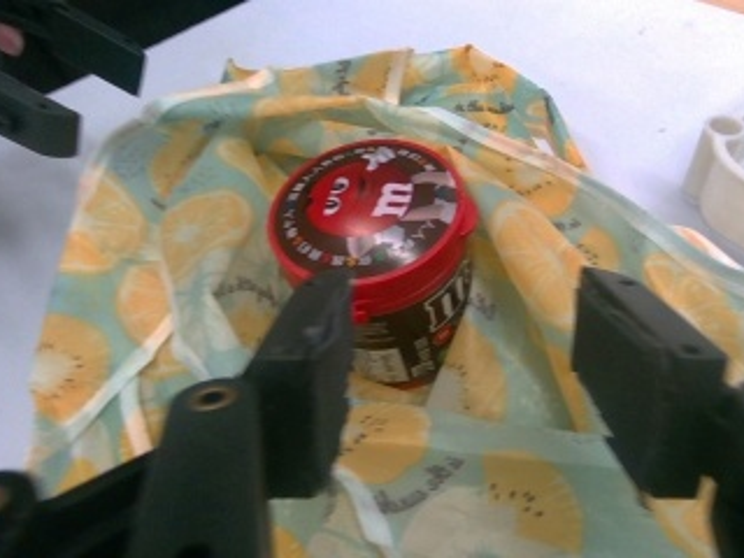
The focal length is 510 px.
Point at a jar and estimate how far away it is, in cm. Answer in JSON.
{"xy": [380, 247], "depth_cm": 14.9}
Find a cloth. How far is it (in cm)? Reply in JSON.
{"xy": [512, 466], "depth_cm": 14.5}
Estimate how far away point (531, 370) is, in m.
0.167
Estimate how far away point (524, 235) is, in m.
0.165
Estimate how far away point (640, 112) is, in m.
0.284
